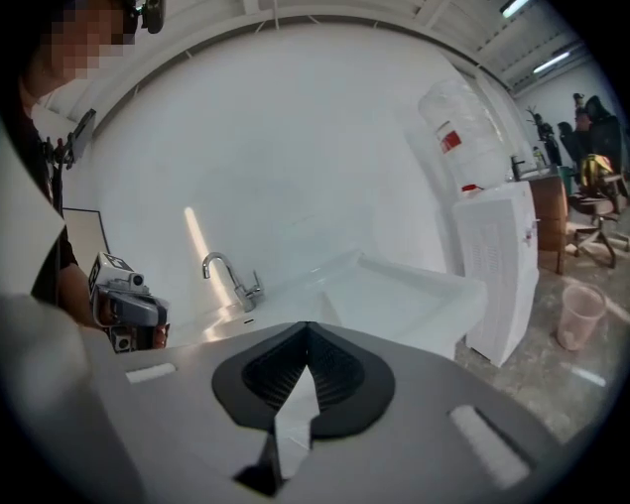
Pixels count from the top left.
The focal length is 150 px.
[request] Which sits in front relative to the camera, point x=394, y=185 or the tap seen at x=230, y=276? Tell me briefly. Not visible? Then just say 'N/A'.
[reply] The nearer one is the tap seen at x=230, y=276.
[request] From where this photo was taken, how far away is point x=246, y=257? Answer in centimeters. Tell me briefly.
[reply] About 60.5 cm.
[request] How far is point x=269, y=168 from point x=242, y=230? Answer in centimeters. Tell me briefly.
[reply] Best guess: 29.6 cm.
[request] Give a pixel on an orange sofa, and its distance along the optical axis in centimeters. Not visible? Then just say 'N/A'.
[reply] N/A
